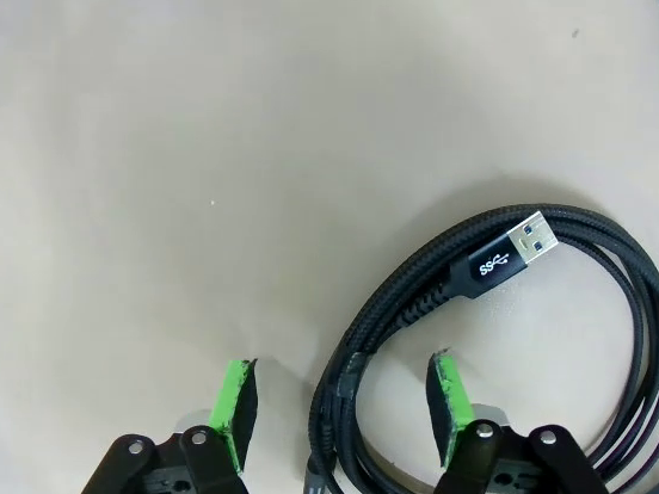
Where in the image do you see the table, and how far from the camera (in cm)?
(195, 140), 13.8 cm

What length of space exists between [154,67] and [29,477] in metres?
0.27

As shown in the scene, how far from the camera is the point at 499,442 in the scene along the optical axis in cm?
9.0

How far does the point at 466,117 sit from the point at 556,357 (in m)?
0.10

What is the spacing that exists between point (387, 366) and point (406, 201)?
0.07m

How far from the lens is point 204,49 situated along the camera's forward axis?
128 mm

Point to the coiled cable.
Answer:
(623,319)

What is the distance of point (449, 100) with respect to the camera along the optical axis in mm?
130

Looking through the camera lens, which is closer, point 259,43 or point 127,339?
point 259,43

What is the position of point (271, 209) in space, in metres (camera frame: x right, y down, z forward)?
(-0.019, -0.013, 0.144)

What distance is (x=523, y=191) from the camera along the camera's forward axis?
13.7cm

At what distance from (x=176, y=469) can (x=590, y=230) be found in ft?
0.48

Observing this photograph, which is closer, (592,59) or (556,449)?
(556,449)

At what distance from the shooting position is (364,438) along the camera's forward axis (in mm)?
172

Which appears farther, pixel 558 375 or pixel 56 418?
pixel 56 418

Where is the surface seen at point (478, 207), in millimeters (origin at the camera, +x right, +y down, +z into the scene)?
(50, -14, 140)

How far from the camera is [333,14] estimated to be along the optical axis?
0.404 feet

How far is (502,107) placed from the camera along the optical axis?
129 millimetres

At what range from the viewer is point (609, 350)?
0.507ft
